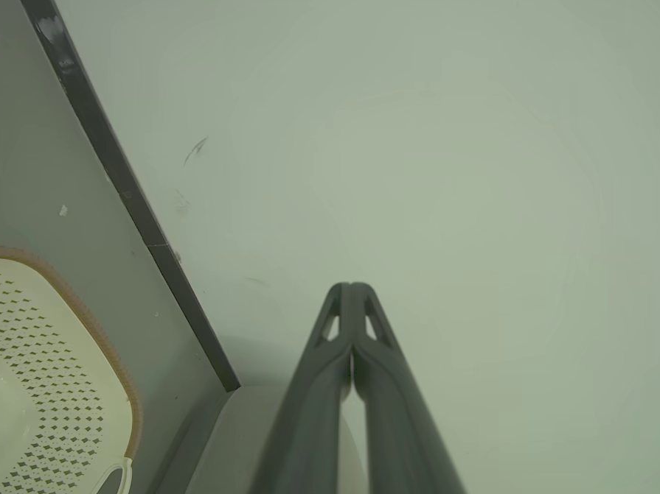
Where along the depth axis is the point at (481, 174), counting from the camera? 0.358 m
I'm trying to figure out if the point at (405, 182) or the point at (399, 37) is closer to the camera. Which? the point at (399, 37)
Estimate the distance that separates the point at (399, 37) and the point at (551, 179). 0.201 m
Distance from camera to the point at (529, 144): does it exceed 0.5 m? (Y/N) N
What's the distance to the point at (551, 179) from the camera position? 0.346 m
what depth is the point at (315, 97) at 0.365 m
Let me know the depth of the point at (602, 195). 0.343 m
